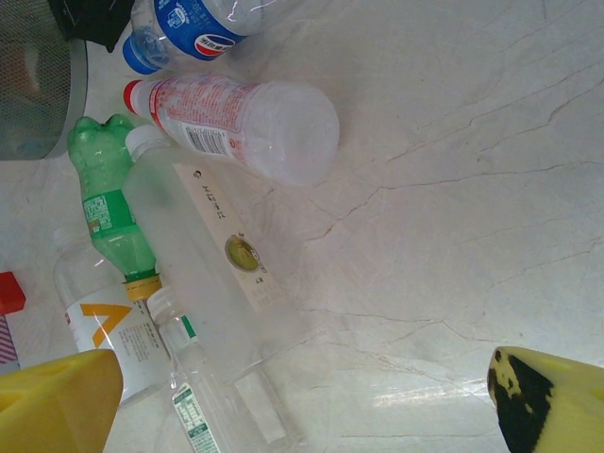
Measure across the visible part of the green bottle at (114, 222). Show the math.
Actual size ≈ 14.5 cm
Opposite edges: (97, 122), (127, 290)
Size in pixels = √((127 - 97)² + (290 - 122)²) = 171 px
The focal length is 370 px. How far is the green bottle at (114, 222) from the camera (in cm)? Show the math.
Depth = focal length × actual size / size in pixels = 370 × 14.5 / 171 = 31.4 cm
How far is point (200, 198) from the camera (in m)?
0.263
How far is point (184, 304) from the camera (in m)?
0.258
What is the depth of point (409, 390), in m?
0.232
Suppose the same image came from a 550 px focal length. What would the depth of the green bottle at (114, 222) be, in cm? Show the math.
Depth = focal length × actual size / size in pixels = 550 × 14.5 / 171 = 46.6 cm
